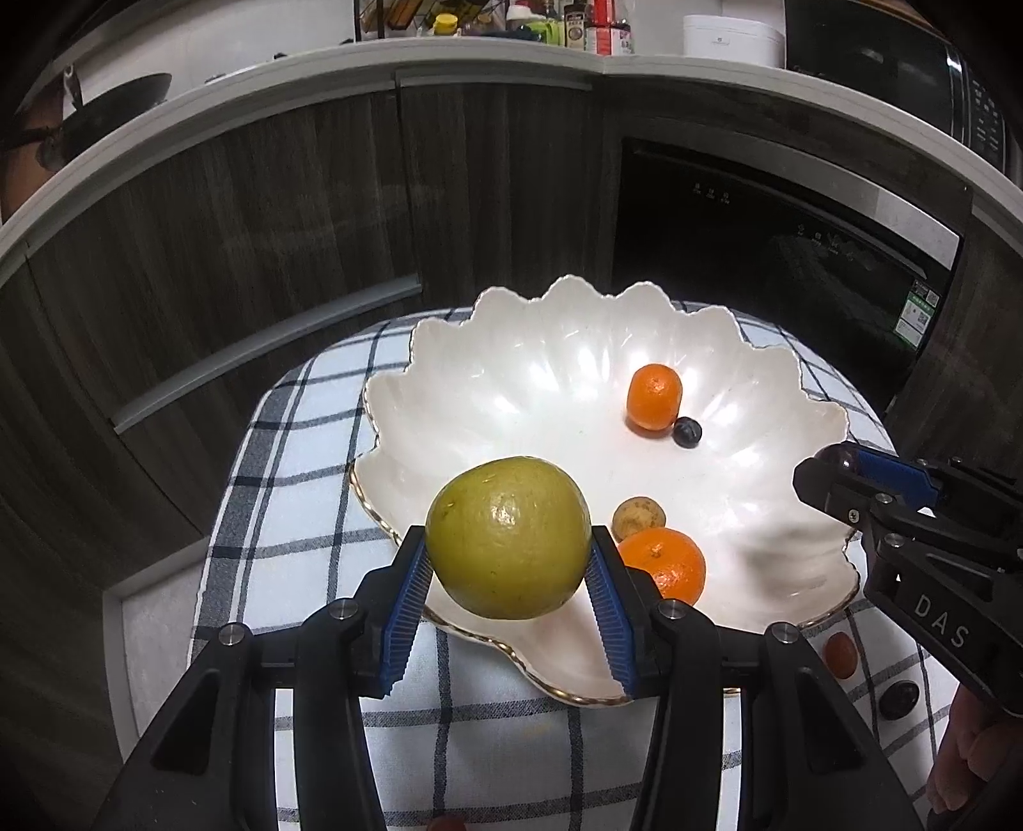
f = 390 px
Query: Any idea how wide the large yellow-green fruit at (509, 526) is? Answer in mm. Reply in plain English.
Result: Around 44 millimeters, I'd say.
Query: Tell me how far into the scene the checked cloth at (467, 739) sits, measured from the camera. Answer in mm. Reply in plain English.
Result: The checked cloth at (467, 739) sits about 139 millimeters away.
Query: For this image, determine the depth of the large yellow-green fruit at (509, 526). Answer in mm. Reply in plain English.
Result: 93 millimeters from the camera.
